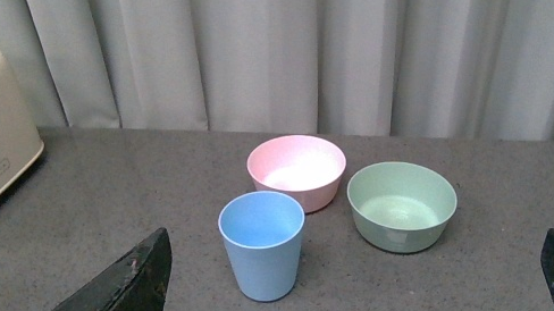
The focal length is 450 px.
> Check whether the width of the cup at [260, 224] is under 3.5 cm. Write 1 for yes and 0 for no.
0
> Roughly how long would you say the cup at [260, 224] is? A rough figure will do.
About 10 cm.
